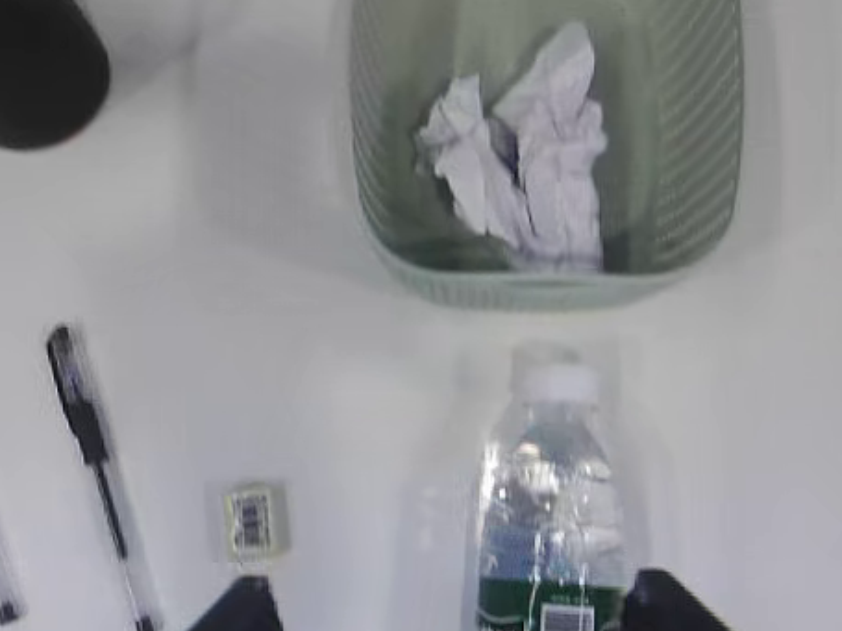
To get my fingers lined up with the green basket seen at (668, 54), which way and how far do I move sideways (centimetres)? 11.3 cm to the right.
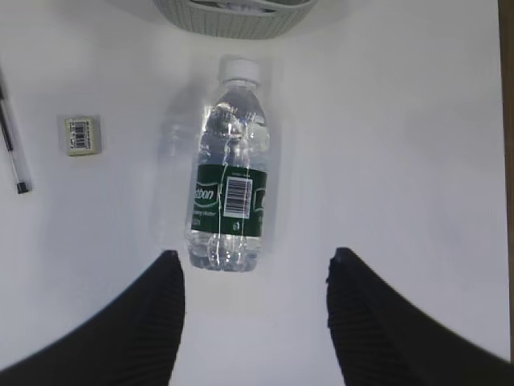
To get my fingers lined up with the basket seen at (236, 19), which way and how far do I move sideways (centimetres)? 1.0 cm to the left.
